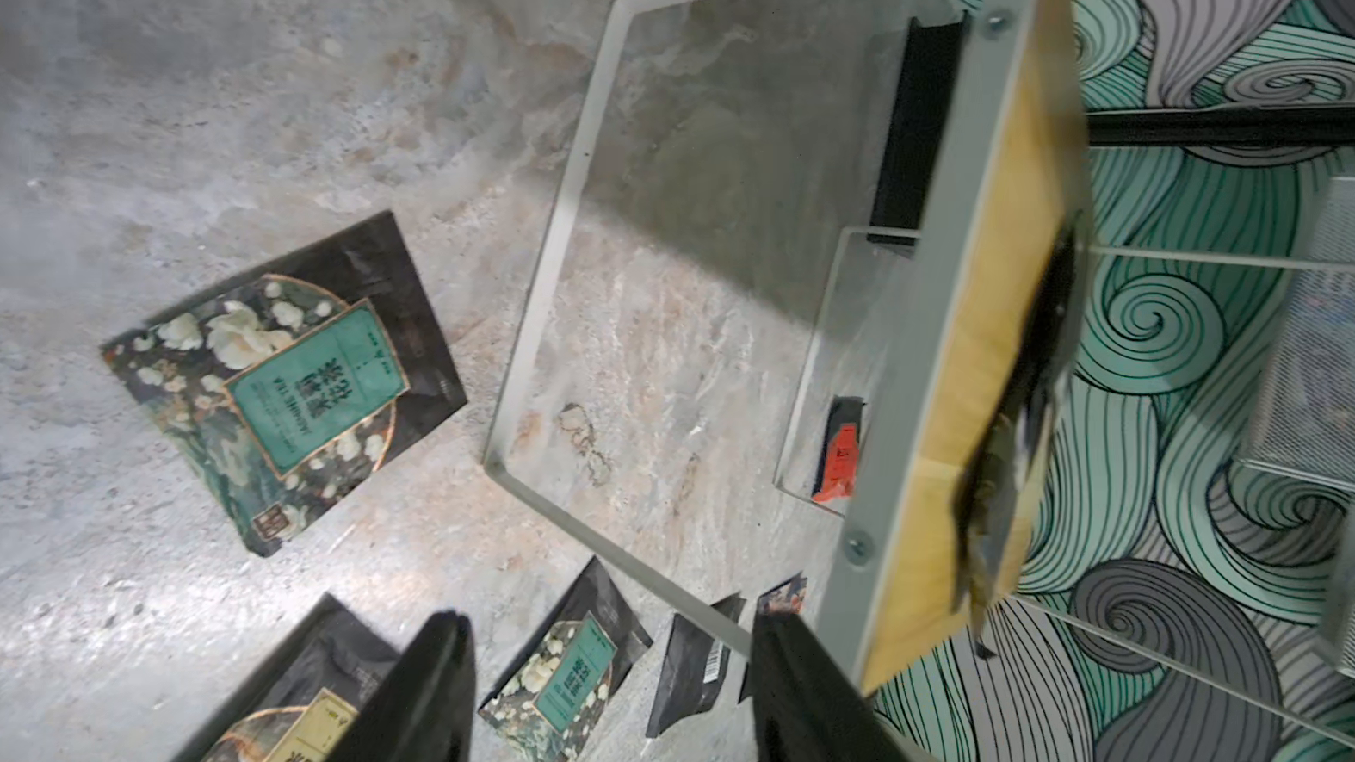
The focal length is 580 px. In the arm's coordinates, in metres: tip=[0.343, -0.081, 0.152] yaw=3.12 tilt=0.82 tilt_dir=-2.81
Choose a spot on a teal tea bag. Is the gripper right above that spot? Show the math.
Teal tea bag: pixel (284, 383)
Going straight down, the gripper lands at: (313, 411)
Error right in the image ≈ -0.007 m
Error up in the image ≈ 0.011 m
Image right, in the arm's axes = (cos(yaw), sin(yaw)) = (cos(3.12), sin(3.12)) = (-1.000, 0.022)
Image up, in the arm's axes = (-sin(yaw), cos(yaw)) = (-0.022, -1.000)
Move = error right × image right + error up × image up = -0.007 × (-1.000, 0.022) + 0.011 × (-0.022, -1.000) = (0.007, -0.011) m
Target = tip + move = (0.343, -0.081) + (0.007, -0.011) = (0.350, -0.092) m
Length of the move = √(0.007² + (-0.011)²) = 0.013 m
Lined up (within 0.02 m)? 0.013 < 0.02, so yes
